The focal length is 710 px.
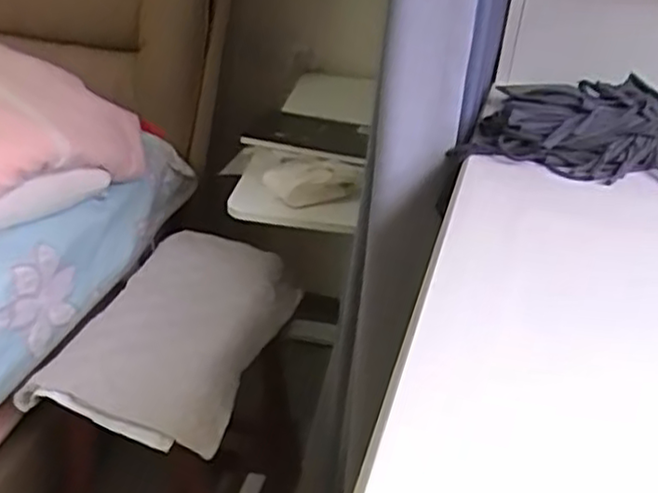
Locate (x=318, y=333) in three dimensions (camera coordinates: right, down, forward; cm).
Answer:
(-2.8, 23.8, 194.7)

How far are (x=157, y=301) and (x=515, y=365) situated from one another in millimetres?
637

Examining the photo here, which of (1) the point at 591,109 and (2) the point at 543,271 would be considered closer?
(1) the point at 591,109

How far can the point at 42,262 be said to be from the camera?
3.988 ft

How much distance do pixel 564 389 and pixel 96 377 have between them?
0.799 metres

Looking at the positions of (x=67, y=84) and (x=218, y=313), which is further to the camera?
(x=67, y=84)

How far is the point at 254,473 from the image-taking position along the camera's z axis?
151.7cm

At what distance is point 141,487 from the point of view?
3.904ft

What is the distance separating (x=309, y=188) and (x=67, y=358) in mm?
445

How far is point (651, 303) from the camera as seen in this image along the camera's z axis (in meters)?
1.061

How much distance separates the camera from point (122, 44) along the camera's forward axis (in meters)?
1.660

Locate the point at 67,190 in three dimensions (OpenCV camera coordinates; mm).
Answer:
(-466, -100, 1267)

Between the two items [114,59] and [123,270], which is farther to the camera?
[114,59]

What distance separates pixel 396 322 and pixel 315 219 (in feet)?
0.713

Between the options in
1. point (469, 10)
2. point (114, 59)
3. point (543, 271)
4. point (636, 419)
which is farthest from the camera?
point (114, 59)

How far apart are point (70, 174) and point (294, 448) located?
0.706 metres

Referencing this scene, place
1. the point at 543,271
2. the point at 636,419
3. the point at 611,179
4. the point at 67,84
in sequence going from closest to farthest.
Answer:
the point at 611,179, the point at 543,271, the point at 636,419, the point at 67,84

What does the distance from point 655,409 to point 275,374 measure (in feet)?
2.348

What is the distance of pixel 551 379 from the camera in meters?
1.272

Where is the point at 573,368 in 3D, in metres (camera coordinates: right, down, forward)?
(0.426, 0.213, 1.236)

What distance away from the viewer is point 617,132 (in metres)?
0.849

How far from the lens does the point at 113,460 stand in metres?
1.170

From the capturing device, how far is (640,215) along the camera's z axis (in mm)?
884
